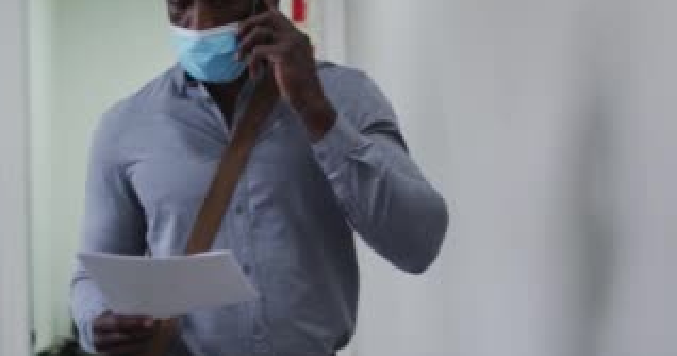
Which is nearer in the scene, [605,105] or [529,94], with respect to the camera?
[605,105]

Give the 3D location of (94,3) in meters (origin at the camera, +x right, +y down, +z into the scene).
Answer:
(-1.44, -1.03, 6.25)

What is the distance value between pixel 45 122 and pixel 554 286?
431cm

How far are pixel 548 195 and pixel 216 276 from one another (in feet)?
2.57

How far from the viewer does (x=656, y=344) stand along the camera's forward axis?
136 cm

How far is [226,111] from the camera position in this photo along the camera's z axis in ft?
4.87

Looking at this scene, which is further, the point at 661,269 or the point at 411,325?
the point at 411,325

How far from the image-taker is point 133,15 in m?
6.26

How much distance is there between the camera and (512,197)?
6.45 ft

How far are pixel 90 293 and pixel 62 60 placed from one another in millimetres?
4985

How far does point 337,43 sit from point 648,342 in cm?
299

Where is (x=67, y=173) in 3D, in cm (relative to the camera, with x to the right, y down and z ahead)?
(-157, -2, 614)

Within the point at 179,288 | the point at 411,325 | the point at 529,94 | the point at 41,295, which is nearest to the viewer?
the point at 179,288

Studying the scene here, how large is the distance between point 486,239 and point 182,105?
878mm

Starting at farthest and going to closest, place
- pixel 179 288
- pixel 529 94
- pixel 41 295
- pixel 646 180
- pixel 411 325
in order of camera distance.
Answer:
pixel 41 295, pixel 411 325, pixel 529 94, pixel 646 180, pixel 179 288

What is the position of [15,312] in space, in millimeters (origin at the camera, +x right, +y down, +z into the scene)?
(-1232, 514, 4043)

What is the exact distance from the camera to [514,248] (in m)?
1.97

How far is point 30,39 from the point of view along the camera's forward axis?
184 inches

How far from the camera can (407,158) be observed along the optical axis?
4.47ft

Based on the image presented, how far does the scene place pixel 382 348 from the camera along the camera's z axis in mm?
3513

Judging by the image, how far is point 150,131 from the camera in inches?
56.6

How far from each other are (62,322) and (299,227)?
16.5 ft

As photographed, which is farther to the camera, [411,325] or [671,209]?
[411,325]
